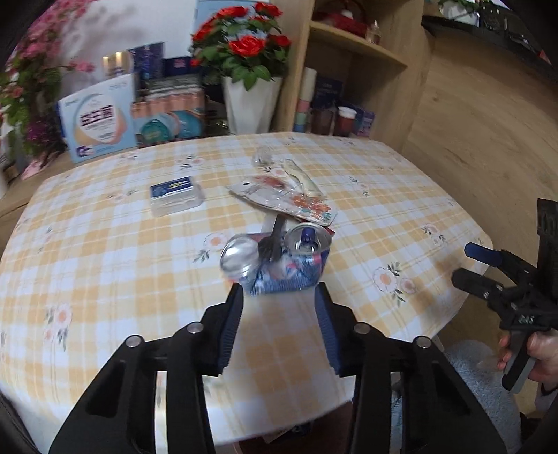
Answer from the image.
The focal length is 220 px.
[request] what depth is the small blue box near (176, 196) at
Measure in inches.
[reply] It's about 11.2 inches away.
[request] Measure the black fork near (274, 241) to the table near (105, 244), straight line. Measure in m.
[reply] They're about 0.241 meters apart.
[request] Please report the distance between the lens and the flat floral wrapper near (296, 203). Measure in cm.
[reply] 32.7 centimeters or so.
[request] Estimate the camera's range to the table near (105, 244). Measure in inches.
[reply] Roughly 9.1 inches.
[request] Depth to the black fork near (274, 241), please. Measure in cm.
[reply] 24.8 centimeters or so.
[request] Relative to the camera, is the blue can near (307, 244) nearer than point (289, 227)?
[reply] Yep.
